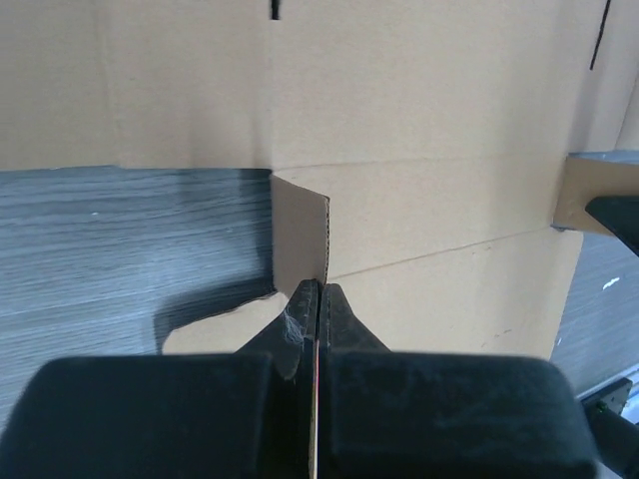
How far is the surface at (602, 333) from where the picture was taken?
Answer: around 45.8 cm
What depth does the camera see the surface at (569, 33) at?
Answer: around 26.2 cm
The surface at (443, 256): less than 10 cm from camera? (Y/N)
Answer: N
